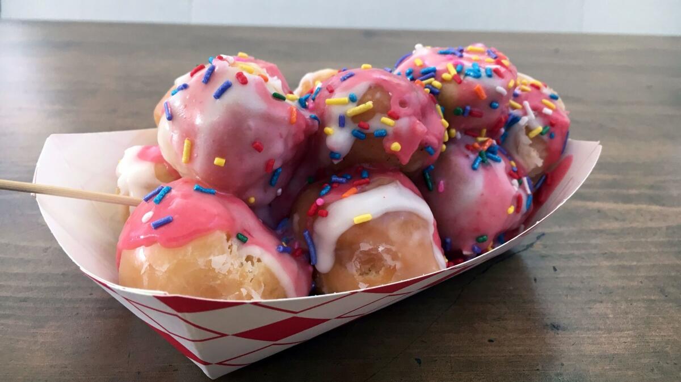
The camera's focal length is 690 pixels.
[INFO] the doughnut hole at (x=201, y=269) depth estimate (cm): 17.6
